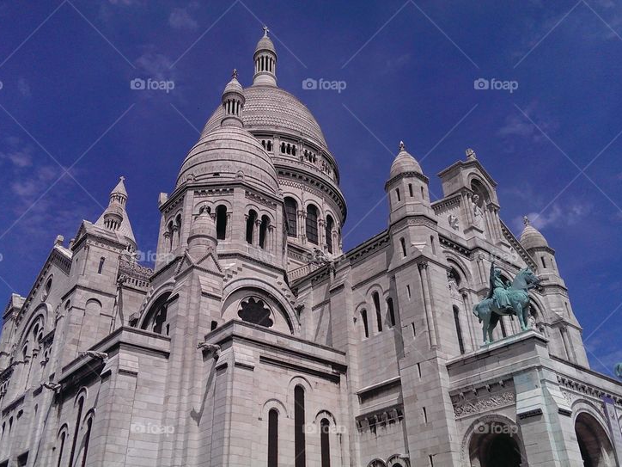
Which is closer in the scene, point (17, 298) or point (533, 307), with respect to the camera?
point (533, 307)

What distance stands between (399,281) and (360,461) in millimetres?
8920

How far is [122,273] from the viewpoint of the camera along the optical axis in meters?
35.9

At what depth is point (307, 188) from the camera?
167 feet

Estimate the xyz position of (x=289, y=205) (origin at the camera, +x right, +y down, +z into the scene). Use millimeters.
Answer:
(-1941, -2433, 49145)

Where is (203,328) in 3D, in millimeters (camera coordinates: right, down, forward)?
(-5416, 4743, 27889)

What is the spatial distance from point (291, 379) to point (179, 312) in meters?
6.61

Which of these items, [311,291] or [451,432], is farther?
[311,291]

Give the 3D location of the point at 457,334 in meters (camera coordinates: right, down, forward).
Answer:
(7.33, 5.07, 27.89)

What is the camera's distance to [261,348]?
26.3 meters

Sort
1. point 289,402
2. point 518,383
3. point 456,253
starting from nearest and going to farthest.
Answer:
point 518,383 < point 289,402 < point 456,253

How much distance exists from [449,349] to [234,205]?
1651 centimetres

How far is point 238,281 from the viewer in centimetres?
3188

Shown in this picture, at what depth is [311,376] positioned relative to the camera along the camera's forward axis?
28.0 m

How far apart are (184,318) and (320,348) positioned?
713cm

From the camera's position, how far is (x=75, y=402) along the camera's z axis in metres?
27.2

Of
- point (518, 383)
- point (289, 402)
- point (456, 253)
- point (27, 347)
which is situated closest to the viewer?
point (518, 383)

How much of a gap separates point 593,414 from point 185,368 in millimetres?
18173

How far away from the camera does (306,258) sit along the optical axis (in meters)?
43.8

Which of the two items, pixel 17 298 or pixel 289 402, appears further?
pixel 17 298

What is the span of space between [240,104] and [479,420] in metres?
30.9

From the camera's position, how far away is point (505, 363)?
2311 cm

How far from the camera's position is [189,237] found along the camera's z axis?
31707 mm
